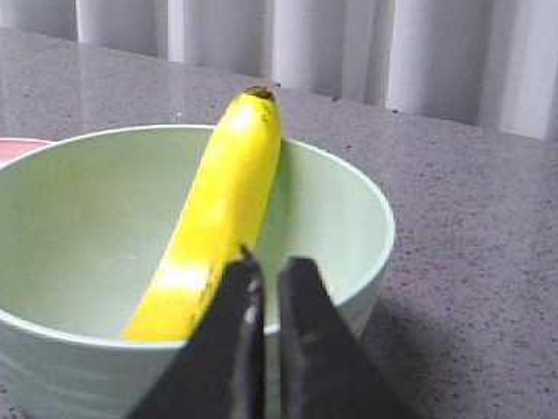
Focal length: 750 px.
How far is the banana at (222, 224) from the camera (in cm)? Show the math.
True size ≈ 4.0 cm
Endpoints: (183, 208), (258, 240)
Size in the image = √((258 - 183)² + (240 - 208)²) = 82 px
Distance from the camera = focal length × true size / size in the image = 750 × 4.0 / 82 = 36.6 cm
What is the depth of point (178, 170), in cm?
42.8
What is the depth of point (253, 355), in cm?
8.7
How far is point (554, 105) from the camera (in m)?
0.661
